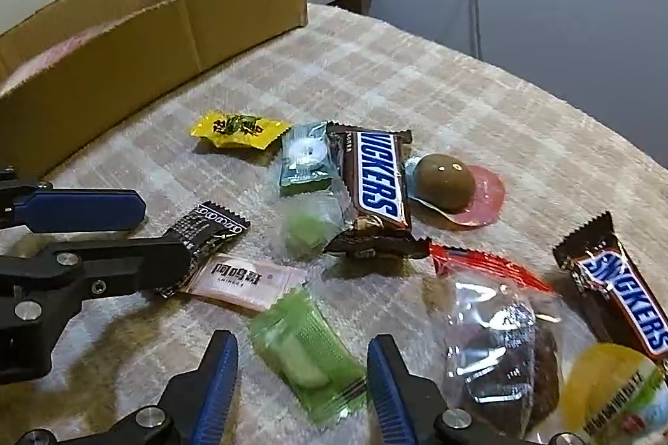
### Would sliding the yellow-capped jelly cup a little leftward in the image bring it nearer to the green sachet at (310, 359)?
yes

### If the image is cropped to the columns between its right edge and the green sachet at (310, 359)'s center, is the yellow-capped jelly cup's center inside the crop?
yes

